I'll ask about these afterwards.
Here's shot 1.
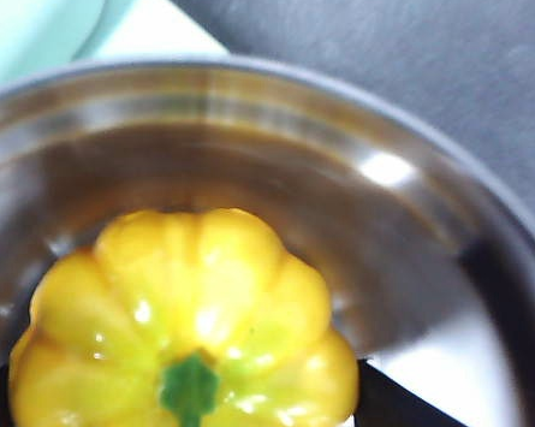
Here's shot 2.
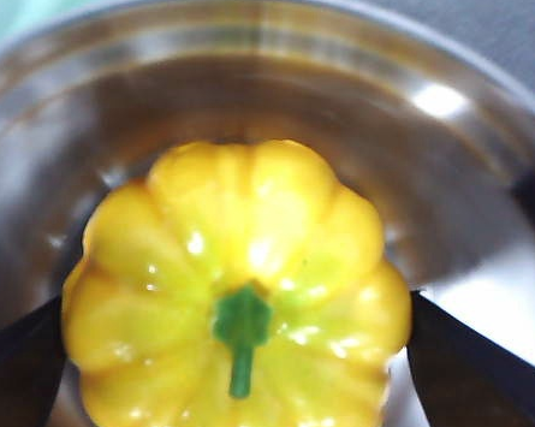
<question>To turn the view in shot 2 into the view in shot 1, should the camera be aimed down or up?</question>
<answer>up</answer>
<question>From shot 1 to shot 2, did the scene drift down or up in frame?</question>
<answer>up</answer>
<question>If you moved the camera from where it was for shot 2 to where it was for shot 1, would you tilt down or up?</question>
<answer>up</answer>
